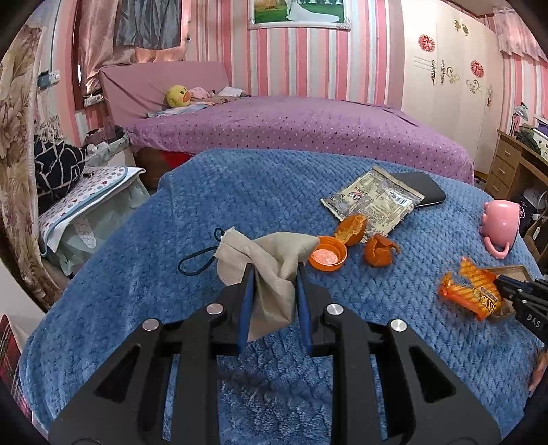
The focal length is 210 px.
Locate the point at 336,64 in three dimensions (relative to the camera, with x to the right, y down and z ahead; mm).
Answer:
(792, -1945, 2088)

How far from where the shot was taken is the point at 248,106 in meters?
1.315

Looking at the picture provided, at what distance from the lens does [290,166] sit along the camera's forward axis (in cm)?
36.1

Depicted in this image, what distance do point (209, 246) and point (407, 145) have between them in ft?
3.062

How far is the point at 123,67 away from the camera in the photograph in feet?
3.169

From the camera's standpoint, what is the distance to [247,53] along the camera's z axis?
221.7 centimetres

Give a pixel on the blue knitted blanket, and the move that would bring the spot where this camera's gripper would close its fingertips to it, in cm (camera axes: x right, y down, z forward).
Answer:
[240, 192], offset (-4.8, -7.2, 17.1)

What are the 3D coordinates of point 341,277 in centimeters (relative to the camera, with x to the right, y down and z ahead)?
(6.5, 5.6, 19.0)

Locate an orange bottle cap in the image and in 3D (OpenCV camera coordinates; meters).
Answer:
[327, 255], at (0.054, 0.038, 0.208)

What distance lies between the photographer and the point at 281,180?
0.325 meters

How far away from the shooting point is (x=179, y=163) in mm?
1103

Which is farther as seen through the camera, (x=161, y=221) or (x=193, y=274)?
(x=161, y=221)

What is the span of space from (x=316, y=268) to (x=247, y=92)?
300.7 cm

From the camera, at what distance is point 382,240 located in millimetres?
193

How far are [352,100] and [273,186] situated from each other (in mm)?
2693

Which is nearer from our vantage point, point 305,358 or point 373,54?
point 305,358

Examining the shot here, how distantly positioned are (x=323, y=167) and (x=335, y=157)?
0.172ft

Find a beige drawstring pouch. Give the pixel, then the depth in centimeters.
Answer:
(271,264), 11.1 centimeters

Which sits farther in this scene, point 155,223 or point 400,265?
point 155,223

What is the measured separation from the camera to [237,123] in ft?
3.107

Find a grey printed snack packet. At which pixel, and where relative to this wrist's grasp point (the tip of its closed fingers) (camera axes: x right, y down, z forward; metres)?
[375,200], offset (0.136, -0.058, 0.129)
